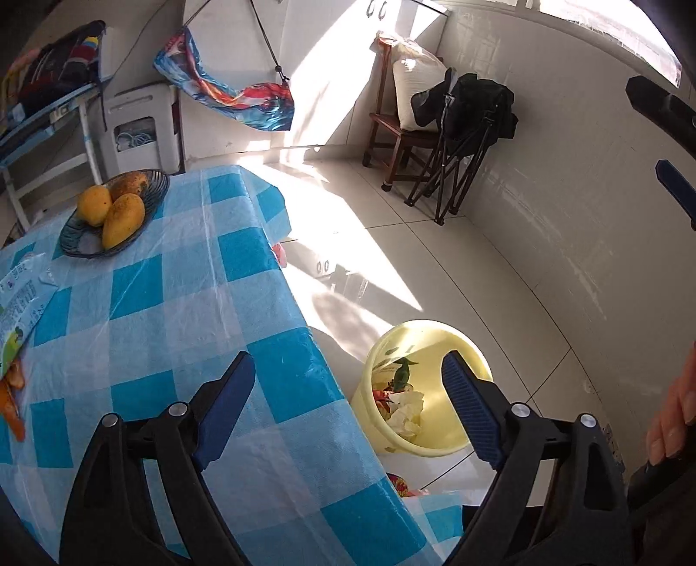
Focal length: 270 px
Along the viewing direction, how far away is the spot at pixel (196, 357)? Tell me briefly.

In camera coordinates, the spot at pixel (196, 357) has a depth of 0.151m.

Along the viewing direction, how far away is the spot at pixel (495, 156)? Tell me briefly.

In camera coordinates, the spot at pixel (495, 156) has a depth of 0.930m.

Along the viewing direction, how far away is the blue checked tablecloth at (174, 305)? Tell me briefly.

In camera coordinates, the blue checked tablecloth at (174, 305) has a depth of 0.171m.

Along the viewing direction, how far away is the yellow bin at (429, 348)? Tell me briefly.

In camera coordinates, the yellow bin at (429, 348) has a depth of 0.462m.

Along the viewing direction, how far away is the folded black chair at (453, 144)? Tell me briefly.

In camera coordinates, the folded black chair at (453, 144) has a depth of 0.802m.

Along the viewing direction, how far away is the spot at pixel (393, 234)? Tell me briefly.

In camera coordinates, the spot at pixel (393, 234) has a depth of 0.960m.

